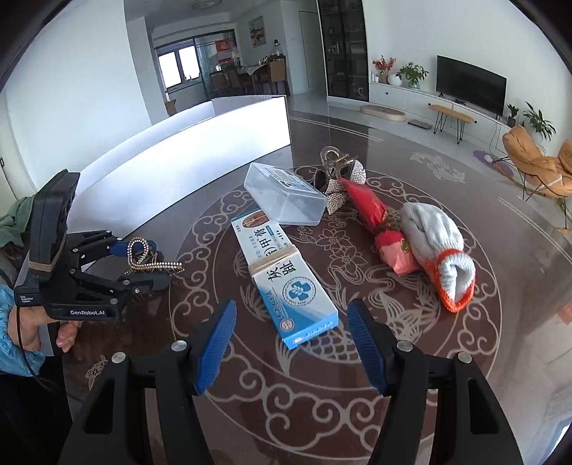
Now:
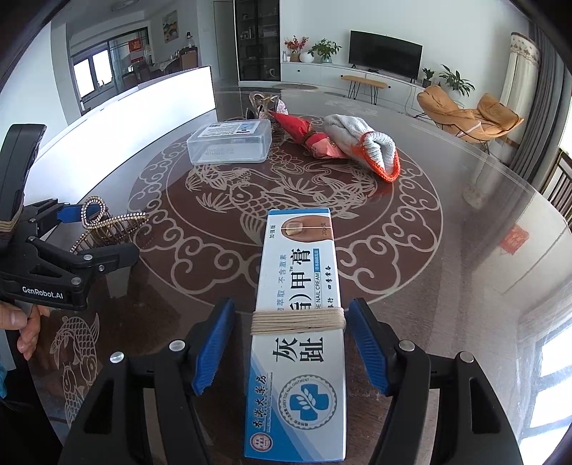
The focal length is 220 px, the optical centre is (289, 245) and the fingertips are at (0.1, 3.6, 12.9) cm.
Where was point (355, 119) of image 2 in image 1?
[438, 220]
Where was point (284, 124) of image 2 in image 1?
[356, 203]
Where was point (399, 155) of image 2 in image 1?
[476, 268]
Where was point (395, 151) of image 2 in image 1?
[474, 277]
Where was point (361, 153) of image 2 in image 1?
[434, 276]
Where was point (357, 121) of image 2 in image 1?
[439, 226]
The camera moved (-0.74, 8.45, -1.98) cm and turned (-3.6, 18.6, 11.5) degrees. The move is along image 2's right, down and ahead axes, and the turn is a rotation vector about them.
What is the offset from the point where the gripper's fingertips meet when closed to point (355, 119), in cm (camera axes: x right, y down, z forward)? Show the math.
Same point in image 1: (438, 220)
Lens distortion: too large to triangulate
Depth ≈ 20.0 cm
Right of the camera ≈ 7.1 cm
Down from the camera ≈ -13.5 cm
From the fingertips = (right, down, depth) - fingertips = (7.1, -13.5, 20.0) - (0.1, 3.6, 12.9) = (7.0, -17.1, 7.1) cm
Between the fingers? no
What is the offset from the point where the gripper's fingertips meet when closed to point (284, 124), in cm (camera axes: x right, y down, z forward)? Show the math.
Same point in image 1: (356, 203)
Lens distortion: too large to triangulate
Depth ≈ 23.4 cm
Right of the camera ≈ -0.6 cm
Down from the camera ≈ -14.4 cm
From the fingertips = (right, down, depth) - fingertips = (-0.6, -14.4, 23.4) - (0.1, 3.6, 12.9) = (-0.7, -18.0, 10.5) cm
Between the fingers? no
